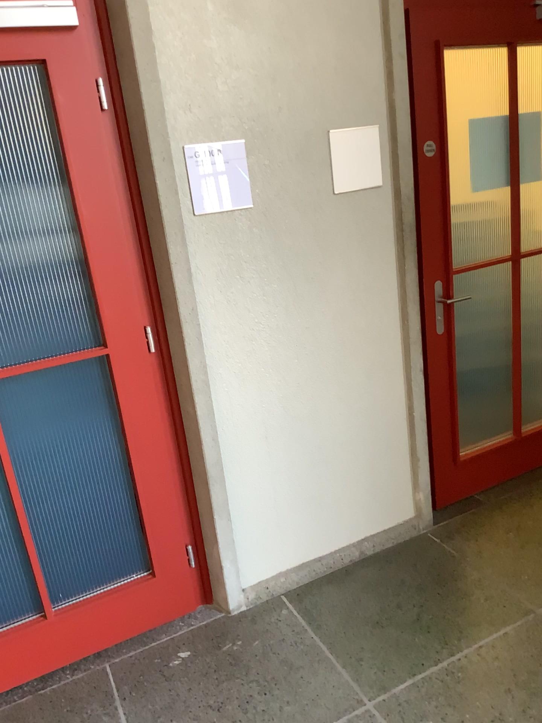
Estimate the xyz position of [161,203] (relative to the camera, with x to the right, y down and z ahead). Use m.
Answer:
(-0.35, -0.48, 1.90)

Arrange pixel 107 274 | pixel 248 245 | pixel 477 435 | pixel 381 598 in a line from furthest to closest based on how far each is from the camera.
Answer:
pixel 477 435, pixel 381 598, pixel 248 245, pixel 107 274

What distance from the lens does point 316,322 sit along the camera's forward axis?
2.26 meters

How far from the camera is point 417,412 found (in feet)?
8.41

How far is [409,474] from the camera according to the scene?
2.63 metres

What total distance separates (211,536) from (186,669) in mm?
447

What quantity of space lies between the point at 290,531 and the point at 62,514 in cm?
89

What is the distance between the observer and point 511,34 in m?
2.43

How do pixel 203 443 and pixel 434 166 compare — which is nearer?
pixel 203 443

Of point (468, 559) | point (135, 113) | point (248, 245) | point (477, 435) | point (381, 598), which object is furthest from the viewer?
point (477, 435)

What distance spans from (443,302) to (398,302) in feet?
0.95

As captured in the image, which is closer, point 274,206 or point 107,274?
point 107,274

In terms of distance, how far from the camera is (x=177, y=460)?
2.22 meters

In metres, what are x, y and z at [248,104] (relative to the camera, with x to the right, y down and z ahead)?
(-0.07, -0.82, 1.98)

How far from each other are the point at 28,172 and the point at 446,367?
6.06 ft

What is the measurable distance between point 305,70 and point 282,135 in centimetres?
23

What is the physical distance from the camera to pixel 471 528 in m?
2.63

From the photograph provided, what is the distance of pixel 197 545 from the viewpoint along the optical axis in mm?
2324

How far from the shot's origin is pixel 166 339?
6.77 ft

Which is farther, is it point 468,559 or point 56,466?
point 468,559

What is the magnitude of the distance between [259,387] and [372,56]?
1.25m

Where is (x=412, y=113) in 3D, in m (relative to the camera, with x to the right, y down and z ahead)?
(0.55, -0.93, 2.32)

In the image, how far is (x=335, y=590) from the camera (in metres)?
2.36
